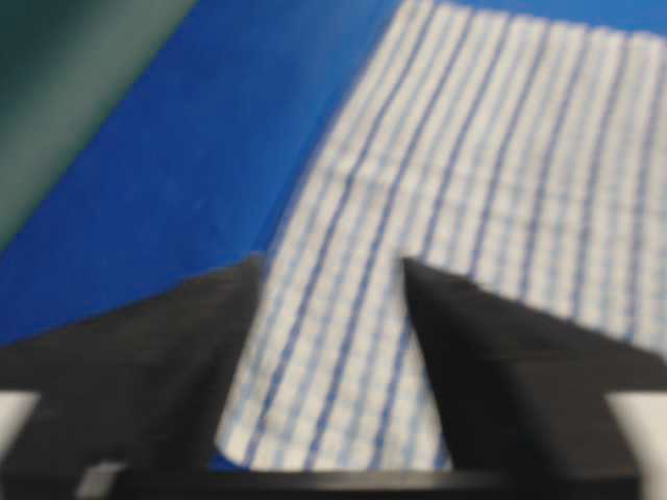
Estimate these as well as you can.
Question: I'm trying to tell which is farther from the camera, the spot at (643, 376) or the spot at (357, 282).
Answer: The spot at (357, 282) is the farther one.

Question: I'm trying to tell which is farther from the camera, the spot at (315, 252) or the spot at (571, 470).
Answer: The spot at (315, 252) is the farther one.

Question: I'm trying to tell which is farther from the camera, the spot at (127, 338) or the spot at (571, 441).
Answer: The spot at (127, 338) is the farther one.

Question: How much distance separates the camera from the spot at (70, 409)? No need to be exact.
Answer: 10 cm.

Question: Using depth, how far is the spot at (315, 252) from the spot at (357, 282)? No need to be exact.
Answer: I'd say 4 cm.

